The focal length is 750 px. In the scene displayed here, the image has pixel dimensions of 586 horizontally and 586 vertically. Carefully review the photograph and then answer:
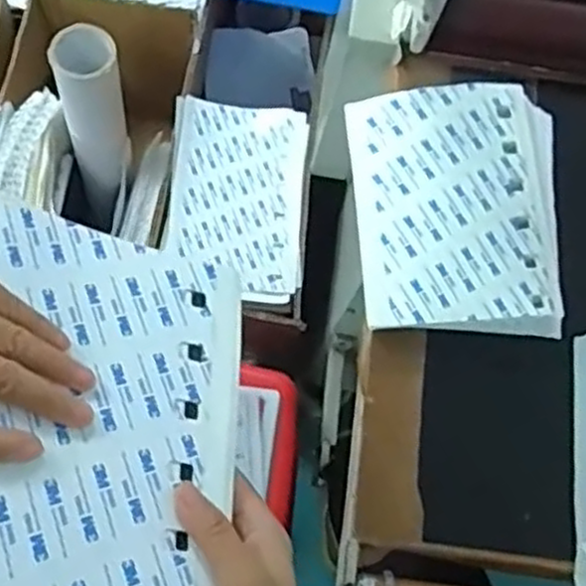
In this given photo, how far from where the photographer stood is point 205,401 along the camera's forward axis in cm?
43.9

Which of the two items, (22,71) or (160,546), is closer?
(160,546)

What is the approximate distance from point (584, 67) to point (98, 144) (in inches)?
26.87

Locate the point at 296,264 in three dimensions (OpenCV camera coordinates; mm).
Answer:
(4, -36, 968)

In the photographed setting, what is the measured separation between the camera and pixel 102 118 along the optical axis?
43.88 inches

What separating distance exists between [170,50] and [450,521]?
0.906 meters

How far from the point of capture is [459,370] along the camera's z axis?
0.690 m

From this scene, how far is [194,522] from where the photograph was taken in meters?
0.398

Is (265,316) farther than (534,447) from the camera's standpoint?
Yes

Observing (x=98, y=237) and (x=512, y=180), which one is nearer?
(x=98, y=237)

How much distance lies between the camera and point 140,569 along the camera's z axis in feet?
1.238

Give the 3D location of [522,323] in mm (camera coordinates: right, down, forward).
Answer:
(199, 27, 668)

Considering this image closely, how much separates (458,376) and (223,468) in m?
0.323

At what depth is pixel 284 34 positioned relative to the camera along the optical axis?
49.88 inches

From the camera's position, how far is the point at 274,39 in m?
1.258

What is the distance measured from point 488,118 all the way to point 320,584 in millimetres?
813

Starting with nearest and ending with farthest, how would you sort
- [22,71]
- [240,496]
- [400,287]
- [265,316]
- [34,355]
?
[34,355]
[240,496]
[400,287]
[265,316]
[22,71]

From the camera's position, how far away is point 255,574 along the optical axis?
1.255ft

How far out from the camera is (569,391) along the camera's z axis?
0.682m

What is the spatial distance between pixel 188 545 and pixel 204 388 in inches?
3.59

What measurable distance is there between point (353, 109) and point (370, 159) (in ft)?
0.183

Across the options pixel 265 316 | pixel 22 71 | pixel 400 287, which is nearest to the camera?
pixel 400 287

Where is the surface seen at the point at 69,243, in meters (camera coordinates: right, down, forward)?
(-0.133, -0.029, 0.440)
